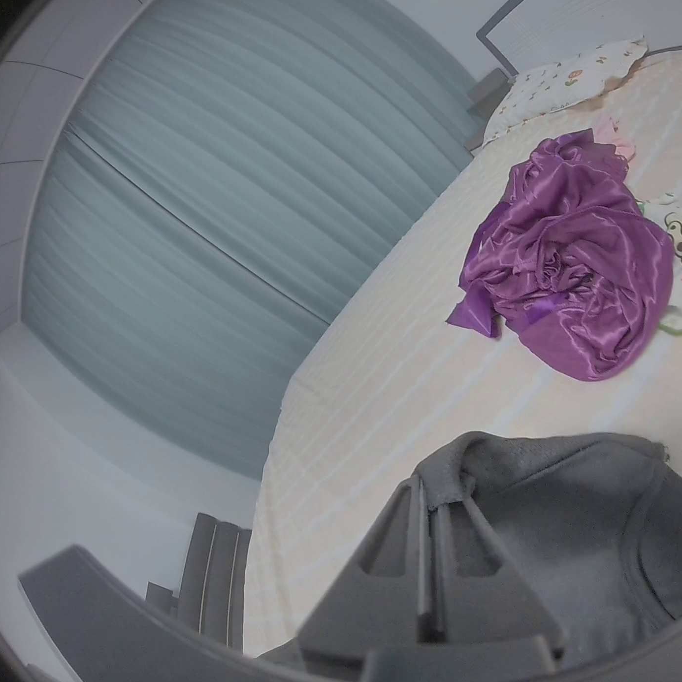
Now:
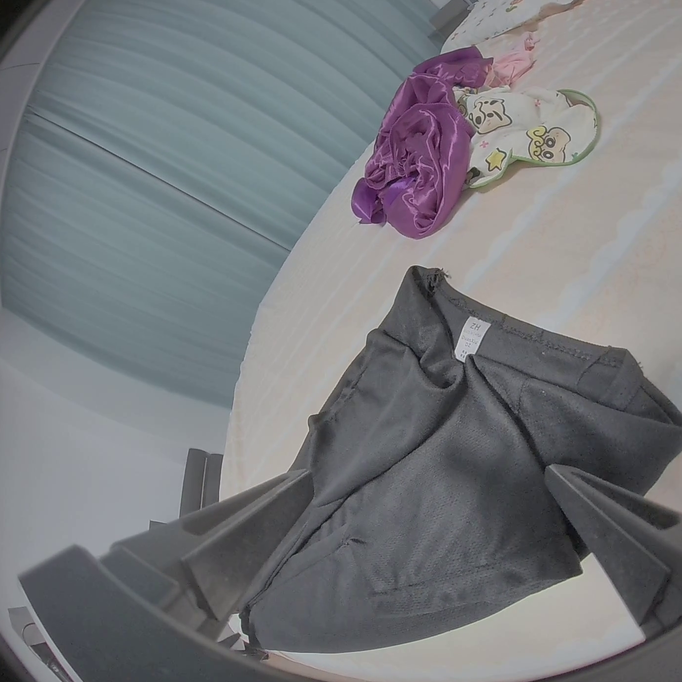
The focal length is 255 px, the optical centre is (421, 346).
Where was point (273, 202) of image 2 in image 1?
[313, 271]
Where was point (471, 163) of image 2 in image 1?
[671, 299]
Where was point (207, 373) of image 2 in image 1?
[225, 436]
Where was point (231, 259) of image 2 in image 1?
[264, 325]
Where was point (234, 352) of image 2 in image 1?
[256, 419]
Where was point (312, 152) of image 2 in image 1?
[356, 224]
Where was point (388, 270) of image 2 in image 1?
[536, 414]
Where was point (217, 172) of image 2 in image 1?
[258, 234]
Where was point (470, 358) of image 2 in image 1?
out of view
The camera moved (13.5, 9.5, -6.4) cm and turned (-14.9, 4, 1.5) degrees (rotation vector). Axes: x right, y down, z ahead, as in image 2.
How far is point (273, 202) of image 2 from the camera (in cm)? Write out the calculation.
Same point in image 1: (313, 271)
Lens distortion: too large to triangulate
Depth ≈ 121.4 cm
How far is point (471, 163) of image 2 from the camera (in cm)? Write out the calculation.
Same point in image 1: (671, 299)
Lens distortion: too large to triangulate
Depth ≈ 21.0 cm
